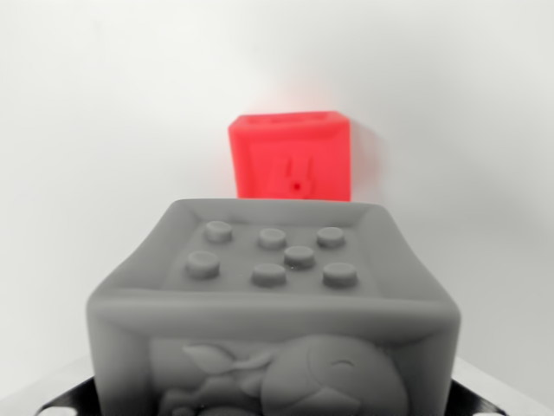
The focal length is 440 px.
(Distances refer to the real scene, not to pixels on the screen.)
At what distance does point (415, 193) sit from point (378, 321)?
0.657 feet

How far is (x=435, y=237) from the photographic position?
264mm

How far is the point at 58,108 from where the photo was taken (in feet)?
0.80

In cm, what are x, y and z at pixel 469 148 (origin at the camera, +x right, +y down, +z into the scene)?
(10.5, -3.4, 24.9)

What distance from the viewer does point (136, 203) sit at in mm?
259

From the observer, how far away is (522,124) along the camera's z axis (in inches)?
9.68

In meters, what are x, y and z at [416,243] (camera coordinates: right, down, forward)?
(0.080, 0.020, 0.265)

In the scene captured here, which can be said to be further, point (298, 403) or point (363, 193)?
point (363, 193)

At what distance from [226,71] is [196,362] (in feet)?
0.64

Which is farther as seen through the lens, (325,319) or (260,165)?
(260,165)

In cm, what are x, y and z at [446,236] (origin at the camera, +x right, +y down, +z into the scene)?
(9.8, 1.6, 26.4)

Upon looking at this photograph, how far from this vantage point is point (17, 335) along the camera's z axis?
0.929ft

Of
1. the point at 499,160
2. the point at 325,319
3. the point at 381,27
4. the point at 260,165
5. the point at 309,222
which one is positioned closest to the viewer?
the point at 325,319

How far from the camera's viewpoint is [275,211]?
0.345 feet

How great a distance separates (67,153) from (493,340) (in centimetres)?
28.4

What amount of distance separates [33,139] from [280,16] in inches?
6.01

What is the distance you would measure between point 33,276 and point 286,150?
18.4cm

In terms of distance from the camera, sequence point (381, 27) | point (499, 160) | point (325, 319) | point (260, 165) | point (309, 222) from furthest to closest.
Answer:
point (499, 160) → point (381, 27) → point (260, 165) → point (309, 222) → point (325, 319)

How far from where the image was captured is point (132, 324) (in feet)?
0.22

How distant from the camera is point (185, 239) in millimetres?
92

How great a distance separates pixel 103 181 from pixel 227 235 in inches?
7.40

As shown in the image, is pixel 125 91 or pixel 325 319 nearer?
pixel 325 319

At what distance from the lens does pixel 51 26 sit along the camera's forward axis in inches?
9.12
